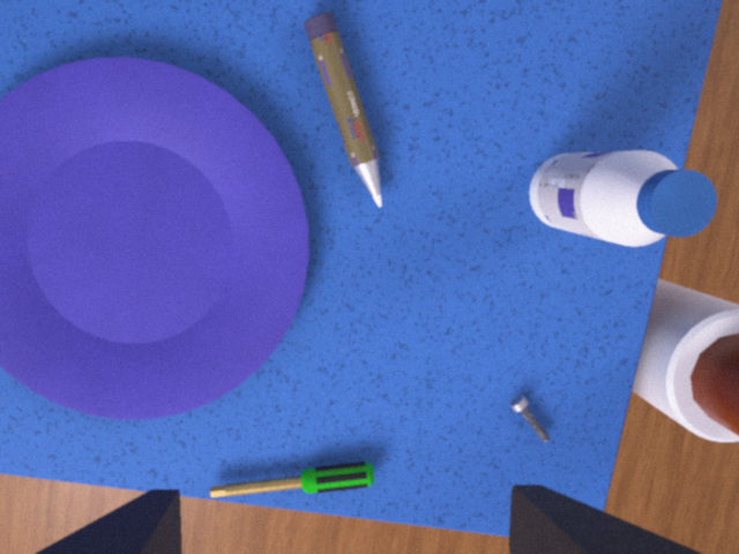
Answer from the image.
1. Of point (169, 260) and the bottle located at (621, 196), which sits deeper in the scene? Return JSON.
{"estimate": "point (169, 260)"}
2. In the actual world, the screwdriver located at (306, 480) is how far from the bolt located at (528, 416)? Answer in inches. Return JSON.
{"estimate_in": 6.0}
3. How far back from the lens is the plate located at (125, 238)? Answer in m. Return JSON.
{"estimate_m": 0.418}
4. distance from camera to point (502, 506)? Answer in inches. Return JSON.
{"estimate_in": 18.8}
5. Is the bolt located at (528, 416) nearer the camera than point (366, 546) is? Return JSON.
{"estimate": true}
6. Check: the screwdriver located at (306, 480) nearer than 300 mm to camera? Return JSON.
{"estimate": false}
